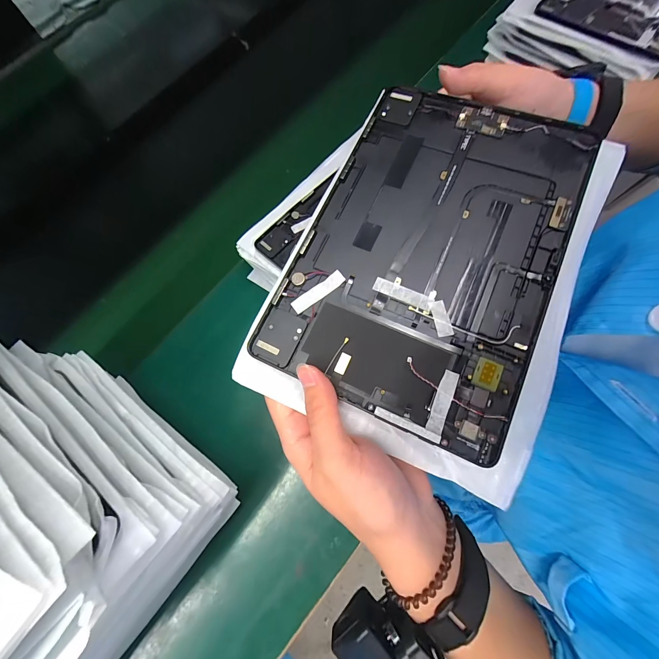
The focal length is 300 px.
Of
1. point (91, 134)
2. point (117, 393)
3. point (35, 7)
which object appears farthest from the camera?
point (91, 134)

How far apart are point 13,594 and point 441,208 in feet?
0.927

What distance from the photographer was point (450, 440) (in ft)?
0.584

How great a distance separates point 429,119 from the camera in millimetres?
244

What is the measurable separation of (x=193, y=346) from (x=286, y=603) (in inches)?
12.13

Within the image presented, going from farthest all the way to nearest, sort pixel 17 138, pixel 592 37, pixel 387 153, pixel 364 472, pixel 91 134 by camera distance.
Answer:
pixel 91 134, pixel 17 138, pixel 592 37, pixel 387 153, pixel 364 472

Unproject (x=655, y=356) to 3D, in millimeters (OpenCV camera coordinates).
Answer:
(205, 17, 187)

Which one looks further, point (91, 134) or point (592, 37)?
point (91, 134)

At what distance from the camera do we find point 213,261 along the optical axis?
0.454 m

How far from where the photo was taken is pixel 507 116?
23.3 cm

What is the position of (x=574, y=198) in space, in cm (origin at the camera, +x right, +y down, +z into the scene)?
(17.1, -9.2, 20.9)

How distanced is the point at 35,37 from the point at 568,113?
947 millimetres

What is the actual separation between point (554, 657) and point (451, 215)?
0.984 ft

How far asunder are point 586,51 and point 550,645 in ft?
2.029

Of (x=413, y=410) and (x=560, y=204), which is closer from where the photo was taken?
(x=413, y=410)

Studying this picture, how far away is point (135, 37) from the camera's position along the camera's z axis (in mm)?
611

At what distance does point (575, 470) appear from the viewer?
0.641 ft

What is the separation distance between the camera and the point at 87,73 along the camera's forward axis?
2.191 ft

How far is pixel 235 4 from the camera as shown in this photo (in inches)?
33.67

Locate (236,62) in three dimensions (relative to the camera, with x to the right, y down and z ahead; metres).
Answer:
(-0.196, -0.562, 0.627)

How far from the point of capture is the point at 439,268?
20.9 cm

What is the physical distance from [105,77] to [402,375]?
96.7 centimetres
